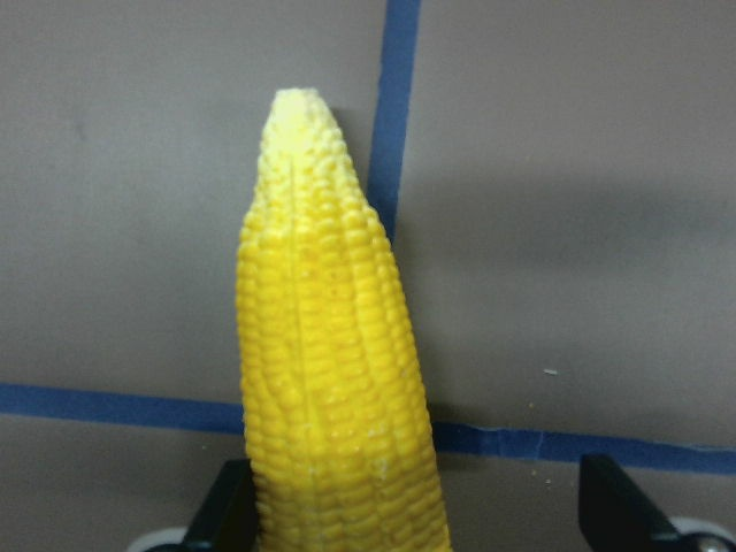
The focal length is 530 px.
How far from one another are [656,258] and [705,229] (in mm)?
18

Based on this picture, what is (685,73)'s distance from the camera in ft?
0.526

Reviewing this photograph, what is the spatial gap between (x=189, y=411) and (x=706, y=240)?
171mm

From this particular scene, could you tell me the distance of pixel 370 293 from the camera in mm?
130

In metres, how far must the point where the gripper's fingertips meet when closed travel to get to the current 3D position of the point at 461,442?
0.021

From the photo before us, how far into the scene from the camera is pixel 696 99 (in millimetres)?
161

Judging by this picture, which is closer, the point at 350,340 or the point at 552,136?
the point at 350,340

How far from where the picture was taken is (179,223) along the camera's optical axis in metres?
0.161

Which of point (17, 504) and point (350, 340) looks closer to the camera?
point (350, 340)

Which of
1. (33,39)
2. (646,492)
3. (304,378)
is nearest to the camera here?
(304,378)

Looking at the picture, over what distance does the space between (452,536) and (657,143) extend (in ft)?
0.461

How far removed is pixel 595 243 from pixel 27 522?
20.1cm

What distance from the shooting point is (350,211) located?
13.1 cm

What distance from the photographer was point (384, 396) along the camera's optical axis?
5.11 inches

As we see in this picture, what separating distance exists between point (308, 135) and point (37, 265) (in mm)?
97

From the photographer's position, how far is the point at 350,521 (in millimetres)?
128

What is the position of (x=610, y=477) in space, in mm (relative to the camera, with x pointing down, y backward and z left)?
(48, -129, -58)

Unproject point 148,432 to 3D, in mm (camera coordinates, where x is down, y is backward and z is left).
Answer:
(49, -168, 70)

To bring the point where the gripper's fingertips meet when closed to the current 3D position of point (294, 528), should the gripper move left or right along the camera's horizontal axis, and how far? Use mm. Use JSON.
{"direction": "left", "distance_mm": 31}

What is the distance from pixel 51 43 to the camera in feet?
0.505

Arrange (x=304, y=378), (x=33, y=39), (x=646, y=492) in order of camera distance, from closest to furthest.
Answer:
(x=304, y=378)
(x=33, y=39)
(x=646, y=492)

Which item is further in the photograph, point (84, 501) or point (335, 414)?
point (84, 501)

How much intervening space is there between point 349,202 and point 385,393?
4.8 centimetres

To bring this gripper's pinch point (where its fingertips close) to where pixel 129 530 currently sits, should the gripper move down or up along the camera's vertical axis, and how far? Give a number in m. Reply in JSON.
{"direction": "down", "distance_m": 0.024}

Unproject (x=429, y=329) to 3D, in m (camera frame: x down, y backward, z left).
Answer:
(0.016, -0.167, -0.018)

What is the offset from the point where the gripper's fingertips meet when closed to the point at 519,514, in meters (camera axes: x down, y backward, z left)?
(0.020, -0.015, -0.036)

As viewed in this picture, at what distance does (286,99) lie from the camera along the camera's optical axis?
0.436 feet
